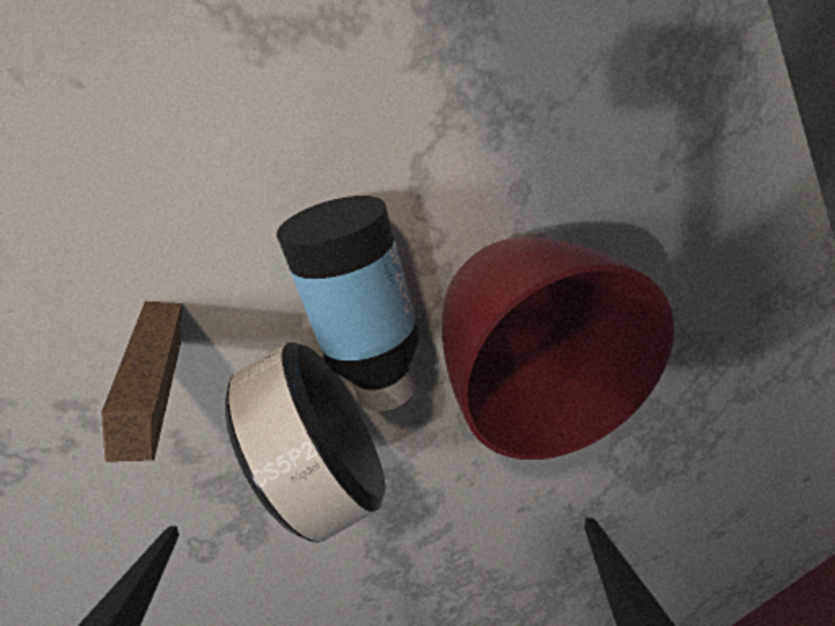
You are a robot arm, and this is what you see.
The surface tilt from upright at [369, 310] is 83 deg.
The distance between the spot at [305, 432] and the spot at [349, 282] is 2.3 in.
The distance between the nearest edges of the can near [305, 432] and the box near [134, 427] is 0.8 in.
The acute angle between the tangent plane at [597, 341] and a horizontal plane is 77 deg.
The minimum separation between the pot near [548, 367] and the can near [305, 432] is 1.9 in.
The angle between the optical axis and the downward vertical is 33 deg.
